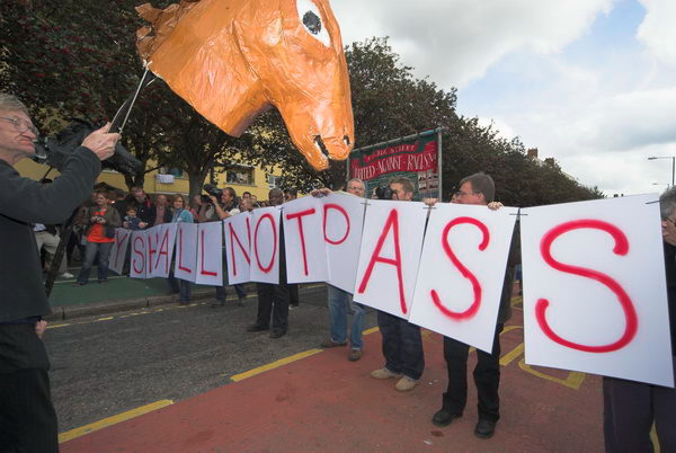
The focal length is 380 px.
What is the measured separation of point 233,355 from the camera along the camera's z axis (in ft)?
14.1

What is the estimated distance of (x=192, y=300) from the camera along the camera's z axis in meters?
7.38

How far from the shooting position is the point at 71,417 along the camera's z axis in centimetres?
295

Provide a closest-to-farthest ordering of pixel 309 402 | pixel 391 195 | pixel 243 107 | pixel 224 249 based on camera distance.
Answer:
pixel 243 107 → pixel 309 402 → pixel 391 195 → pixel 224 249

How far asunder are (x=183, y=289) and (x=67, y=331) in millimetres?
1986

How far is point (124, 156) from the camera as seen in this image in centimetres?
215

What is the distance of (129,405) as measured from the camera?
3.14 metres

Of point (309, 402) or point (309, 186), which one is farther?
point (309, 186)

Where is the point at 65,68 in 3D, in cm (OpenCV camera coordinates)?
(-531, -309, 740)

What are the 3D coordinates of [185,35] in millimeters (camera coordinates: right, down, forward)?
(-921, -1151, 2287)

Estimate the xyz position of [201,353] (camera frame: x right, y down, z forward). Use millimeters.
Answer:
(-1580, 1463, 4379)

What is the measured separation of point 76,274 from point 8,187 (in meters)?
9.98

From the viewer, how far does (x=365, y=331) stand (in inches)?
211

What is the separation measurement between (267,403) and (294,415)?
0.99ft

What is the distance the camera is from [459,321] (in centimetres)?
273

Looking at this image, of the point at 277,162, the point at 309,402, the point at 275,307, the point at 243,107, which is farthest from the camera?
the point at 277,162

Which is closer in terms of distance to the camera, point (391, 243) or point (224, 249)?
point (391, 243)

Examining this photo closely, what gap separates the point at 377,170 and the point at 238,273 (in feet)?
18.0

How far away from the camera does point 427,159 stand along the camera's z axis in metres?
8.59

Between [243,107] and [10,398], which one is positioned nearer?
[10,398]

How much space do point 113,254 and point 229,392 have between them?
7790 millimetres

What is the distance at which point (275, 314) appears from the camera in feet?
16.6

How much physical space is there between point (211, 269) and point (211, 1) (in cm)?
462
